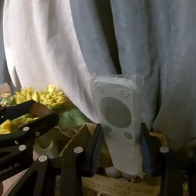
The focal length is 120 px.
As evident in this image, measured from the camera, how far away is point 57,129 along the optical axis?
414 mm

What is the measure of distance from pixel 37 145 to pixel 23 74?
29.3 cm

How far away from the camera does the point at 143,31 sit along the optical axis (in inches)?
8.04

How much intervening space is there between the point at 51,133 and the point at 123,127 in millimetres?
347

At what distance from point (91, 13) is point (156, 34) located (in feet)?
0.466

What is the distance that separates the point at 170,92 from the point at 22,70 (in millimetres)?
534

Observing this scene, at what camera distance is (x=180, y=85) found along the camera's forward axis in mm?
174

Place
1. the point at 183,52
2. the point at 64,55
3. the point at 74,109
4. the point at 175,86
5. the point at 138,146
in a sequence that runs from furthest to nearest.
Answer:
the point at 74,109, the point at 64,55, the point at 175,86, the point at 183,52, the point at 138,146

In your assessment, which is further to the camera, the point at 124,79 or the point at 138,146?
the point at 138,146

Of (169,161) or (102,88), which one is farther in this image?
(102,88)

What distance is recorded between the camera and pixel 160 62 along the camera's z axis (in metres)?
0.235

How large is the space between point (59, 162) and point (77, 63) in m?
0.359

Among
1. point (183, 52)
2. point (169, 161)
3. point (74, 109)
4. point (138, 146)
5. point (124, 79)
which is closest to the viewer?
point (169, 161)

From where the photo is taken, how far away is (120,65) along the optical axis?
0.265 metres

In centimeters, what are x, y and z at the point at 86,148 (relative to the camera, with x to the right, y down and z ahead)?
(-1.0, 3.8, 8.6)

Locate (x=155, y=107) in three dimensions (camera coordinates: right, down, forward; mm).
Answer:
(145, 25, 284)

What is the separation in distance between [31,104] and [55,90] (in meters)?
0.222

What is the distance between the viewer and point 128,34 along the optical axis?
0.693 ft

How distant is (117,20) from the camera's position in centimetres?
20.8

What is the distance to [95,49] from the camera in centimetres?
24.9

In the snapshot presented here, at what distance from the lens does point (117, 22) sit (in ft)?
0.691

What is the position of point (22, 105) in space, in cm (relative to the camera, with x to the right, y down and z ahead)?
(-11.4, 1.2, 15.8)

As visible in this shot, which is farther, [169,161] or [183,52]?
[183,52]
